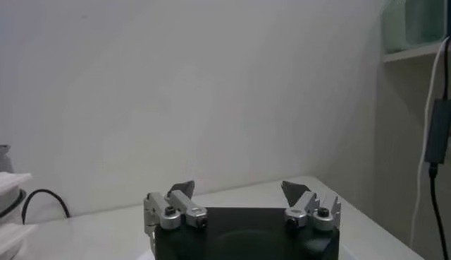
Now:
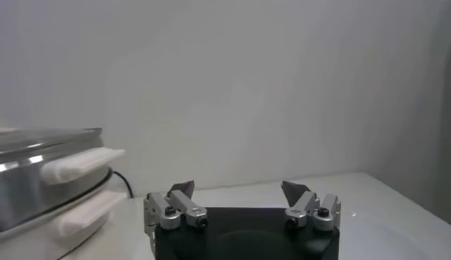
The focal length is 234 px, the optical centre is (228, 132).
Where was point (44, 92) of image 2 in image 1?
out of view
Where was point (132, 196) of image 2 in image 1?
[68, 216]
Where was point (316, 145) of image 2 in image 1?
[264, 153]
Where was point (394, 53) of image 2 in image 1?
[334, 64]
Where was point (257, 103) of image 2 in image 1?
[205, 112]
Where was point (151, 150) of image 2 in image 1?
[89, 163]
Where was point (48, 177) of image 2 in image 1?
out of view
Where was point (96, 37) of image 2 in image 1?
[17, 36]
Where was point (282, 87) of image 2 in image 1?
[230, 96]
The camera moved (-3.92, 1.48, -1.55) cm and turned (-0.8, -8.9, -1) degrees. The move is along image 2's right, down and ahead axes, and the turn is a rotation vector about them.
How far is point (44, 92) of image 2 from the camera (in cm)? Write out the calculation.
Match in image 1: out of view, so can't triangulate
Depth ≈ 62.6 cm
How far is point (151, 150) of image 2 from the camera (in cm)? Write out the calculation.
Match in image 1: (89, 163)
Lens distortion: small
With the camera's turn undone = (89, 163) rotated by (0.8, 8.9, 1) degrees = (134, 156)
Disparity in x = 134 - 151 = -17 px
Pixels from centre = 134 - 228 = -94 px
Depth = (focal length * move right - pixels from centre * move ahead) / disparity = (234 * (-3.92) - (-94) * (-1.55)) / (-17) = (-917.28 - 145.7) / (-17) = -1062.98 / (-17) = 62.5 cm
